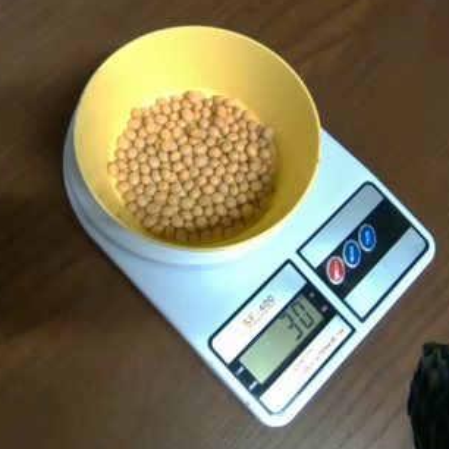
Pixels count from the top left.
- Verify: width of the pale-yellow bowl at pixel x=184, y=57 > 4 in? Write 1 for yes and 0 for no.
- 1
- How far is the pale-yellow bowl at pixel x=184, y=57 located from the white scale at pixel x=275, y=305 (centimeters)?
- Straight line: 14.7 cm.
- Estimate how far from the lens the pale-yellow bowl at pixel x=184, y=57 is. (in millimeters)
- It's 262 mm away.
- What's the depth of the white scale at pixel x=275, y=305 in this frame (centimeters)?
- Around 26.9 cm.
